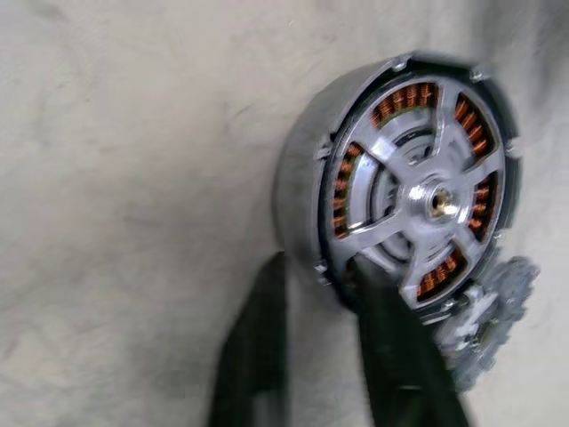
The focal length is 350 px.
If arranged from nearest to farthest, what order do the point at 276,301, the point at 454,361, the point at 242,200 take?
the point at 276,301 < the point at 242,200 < the point at 454,361

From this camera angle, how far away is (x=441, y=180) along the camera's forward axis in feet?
0.372

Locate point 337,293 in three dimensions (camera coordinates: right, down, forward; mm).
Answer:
(16, 23, 99)

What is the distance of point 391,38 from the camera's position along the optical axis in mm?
125

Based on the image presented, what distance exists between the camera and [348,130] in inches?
3.58

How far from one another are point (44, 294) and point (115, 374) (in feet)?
0.097

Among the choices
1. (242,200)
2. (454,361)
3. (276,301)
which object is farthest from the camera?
(454,361)

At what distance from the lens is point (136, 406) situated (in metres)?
0.100

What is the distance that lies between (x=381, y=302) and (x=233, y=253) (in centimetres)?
4.7

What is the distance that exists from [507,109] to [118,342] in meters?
0.146

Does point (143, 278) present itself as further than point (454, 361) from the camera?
No

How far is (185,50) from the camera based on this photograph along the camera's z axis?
0.302 feet

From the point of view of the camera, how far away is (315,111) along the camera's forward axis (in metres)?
0.104

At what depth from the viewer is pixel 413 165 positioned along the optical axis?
11.0 centimetres

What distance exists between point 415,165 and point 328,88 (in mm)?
37

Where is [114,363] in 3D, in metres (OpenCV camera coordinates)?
(-0.046, 0.042, 0.096)

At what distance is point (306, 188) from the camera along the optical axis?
0.296 feet

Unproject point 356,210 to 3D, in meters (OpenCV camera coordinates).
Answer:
(0.022, -0.001, 0.103)

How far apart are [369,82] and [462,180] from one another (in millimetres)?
54

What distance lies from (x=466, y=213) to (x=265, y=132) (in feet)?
0.259

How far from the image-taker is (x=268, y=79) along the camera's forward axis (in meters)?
0.105

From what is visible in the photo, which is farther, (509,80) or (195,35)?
(509,80)

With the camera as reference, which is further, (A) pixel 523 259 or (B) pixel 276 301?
(A) pixel 523 259
